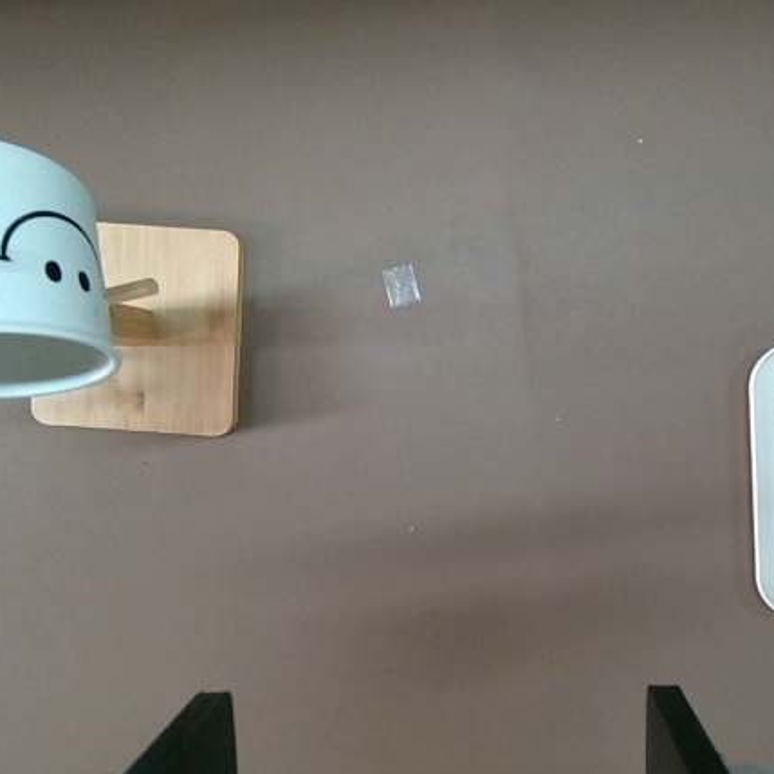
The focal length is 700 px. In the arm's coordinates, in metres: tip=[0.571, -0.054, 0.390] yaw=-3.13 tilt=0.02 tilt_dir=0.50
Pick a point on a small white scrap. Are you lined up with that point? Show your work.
Small white scrap: pixel (401, 284)
Where the gripper would land: (487, 469)
Gap right in the image ≈ -0.065 m
Gap up in the image ≈ 0.149 m
Image right, in the arm's axes = (cos(yaw), sin(yaw)) = (cos(-3.13), sin(-3.13)) = (-1.000, -0.012)
Image up, in the arm's axes = (-sin(yaw), cos(yaw)) = (0.012, -1.000)
Move = gap right × image right + gap up × image up = -0.065 × (-1.000, -0.012) + 0.149 × (0.012, -1.000) = (0.067, -0.148) m
Goal = tip + move = (0.571, -0.054) + (0.067, -0.148) = (0.638, -0.202) m
Length of the move = √(0.067² + (-0.148)²) = 0.162 m
Lined up (within 0.02 m)? 0.162 ≥ 0.02, so no
